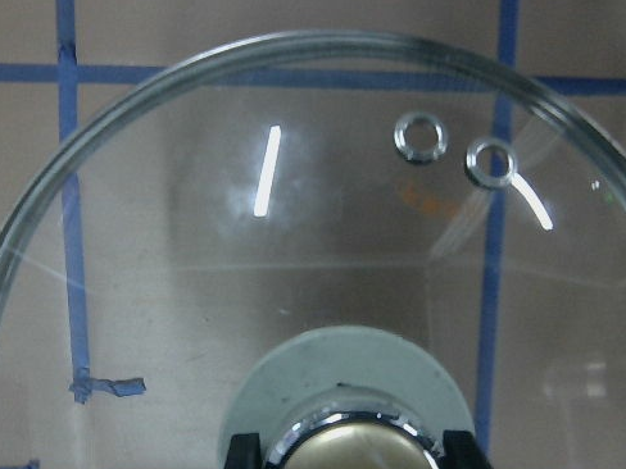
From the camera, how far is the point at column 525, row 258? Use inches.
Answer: 13.5
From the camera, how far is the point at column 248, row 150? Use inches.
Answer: 12.7
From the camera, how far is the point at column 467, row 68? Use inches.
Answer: 7.6
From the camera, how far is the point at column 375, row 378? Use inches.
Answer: 6.1
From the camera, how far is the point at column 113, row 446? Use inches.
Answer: 13.9
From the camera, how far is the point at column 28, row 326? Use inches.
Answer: 13.5
